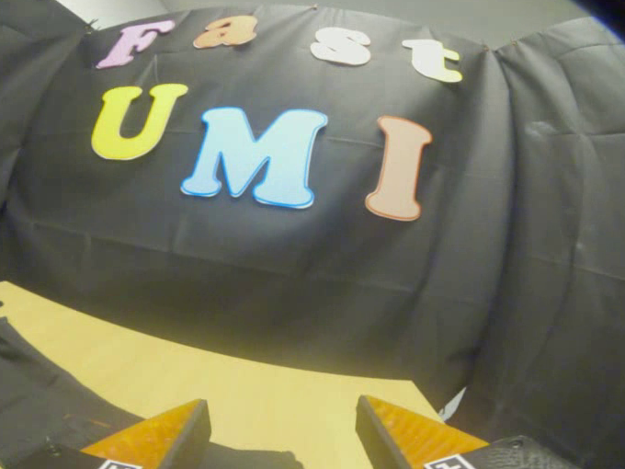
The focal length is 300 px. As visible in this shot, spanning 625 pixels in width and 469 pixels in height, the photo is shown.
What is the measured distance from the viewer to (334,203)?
774 mm

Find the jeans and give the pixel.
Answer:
(16, 388)

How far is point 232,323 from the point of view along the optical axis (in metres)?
0.754

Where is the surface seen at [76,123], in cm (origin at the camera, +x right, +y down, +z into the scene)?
(-83.7, -53.4, 80.9)

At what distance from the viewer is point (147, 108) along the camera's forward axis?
2.766ft

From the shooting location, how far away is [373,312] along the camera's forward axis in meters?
0.741

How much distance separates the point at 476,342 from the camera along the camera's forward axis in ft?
2.271

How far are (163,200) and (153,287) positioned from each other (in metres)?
0.283

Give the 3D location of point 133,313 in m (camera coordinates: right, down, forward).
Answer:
(-0.521, 0.243, 0.745)

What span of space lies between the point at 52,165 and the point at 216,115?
2.123 ft

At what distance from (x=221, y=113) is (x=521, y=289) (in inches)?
39.29

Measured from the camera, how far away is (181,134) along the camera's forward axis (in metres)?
0.822

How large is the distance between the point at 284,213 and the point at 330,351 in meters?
0.423

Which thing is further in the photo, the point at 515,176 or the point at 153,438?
the point at 515,176

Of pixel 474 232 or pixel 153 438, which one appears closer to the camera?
pixel 153 438

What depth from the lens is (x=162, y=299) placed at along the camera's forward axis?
75.5 cm

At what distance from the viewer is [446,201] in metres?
0.774

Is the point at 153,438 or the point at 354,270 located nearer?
the point at 153,438
